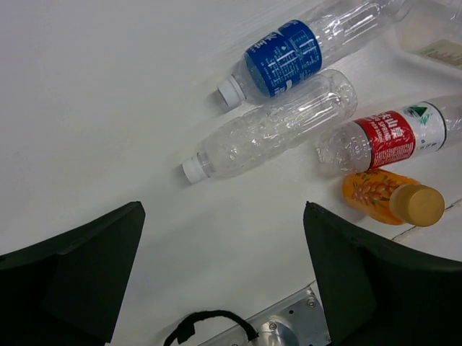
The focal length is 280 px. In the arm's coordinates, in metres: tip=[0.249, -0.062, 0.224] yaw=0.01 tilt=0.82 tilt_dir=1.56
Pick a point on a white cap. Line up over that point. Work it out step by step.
White cap: at (233, 95)
Where the gripper would land: (224, 178)
Gap right in the image ≈ 0.013 m
Gap up in the image ≈ 0.103 m
Image right, in the arm's axes = (cos(yaw), sin(yaw)) = (cos(0.01), sin(0.01)) = (1.000, 0.010)
Image up, in the arm's axes = (-sin(yaw), cos(yaw)) = (-0.010, 1.000)
Move = gap right × image right + gap up × image up = 0.013 × (1.000, 0.010) + 0.103 × (-0.010, 1.000) = (0.012, 0.103) m
Goal = tip + move = (0.249, -0.062) + (0.012, 0.103) = (0.261, 0.041) m
Length of the move = √(0.012² + 0.103²) = 0.104 m
Lined up already (within 0.02 m)? 0.104 ≥ 0.02, so no
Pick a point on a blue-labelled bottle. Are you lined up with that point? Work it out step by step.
Blue-labelled bottle: at (339, 27)
Where the gripper would land: (224, 178)
Gap right in the image ≈ 0.147 m
Gap up in the image ≈ 0.189 m
Image right, in the arm's axes = (cos(yaw), sin(yaw)) = (cos(0.01), sin(0.01)) = (1.000, 0.010)
Image up, in the arm's axes = (-sin(yaw), cos(yaw)) = (-0.010, 1.000)
Move = gap right × image right + gap up × image up = 0.147 × (1.000, 0.010) + 0.189 × (-0.010, 1.000) = (0.145, 0.190) m
Goal = tip + move = (0.249, -0.062) + (0.145, 0.190) = (0.394, 0.128) m
Length of the move = √(0.145² + 0.190²) = 0.239 m
Lined up (within 0.02 m)? 0.239 ≥ 0.02, so no
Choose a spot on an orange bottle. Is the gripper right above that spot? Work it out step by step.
Orange bottle: at (393, 198)
Where the gripper would land: (224, 178)
Gap right in the image ≈ 0.175 m
Gap up in the image ≈ -0.018 m
Image right, in the arm's axes = (cos(yaw), sin(yaw)) = (cos(0.01), sin(0.01)) = (1.000, 0.010)
Image up, in the arm's axes = (-sin(yaw), cos(yaw)) = (-0.010, 1.000)
Move = gap right × image right + gap up × image up = 0.175 × (1.000, 0.010) + (-0.018) × (-0.010, 1.000) = (0.175, -0.016) m
Goal = tip + move = (0.249, -0.062) + (0.175, -0.016) = (0.424, -0.078) m
Length of the move = √(0.175² + (-0.016)²) = 0.176 m
Lined up (within 0.02 m)? 0.176 ≥ 0.02, so no
